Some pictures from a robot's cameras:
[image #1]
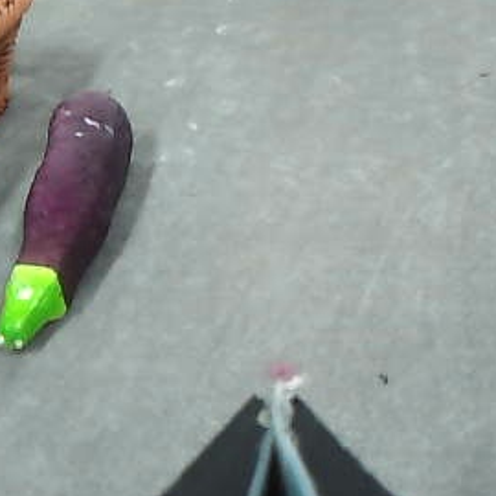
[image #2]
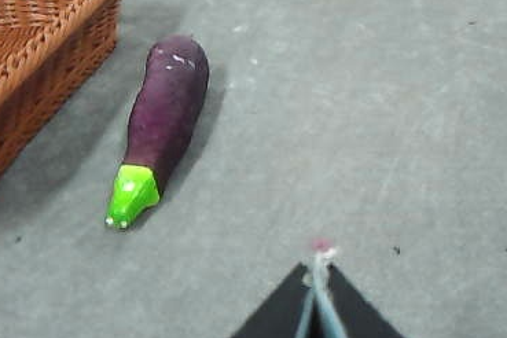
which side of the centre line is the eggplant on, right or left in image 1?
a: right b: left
b
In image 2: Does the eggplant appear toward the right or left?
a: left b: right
a
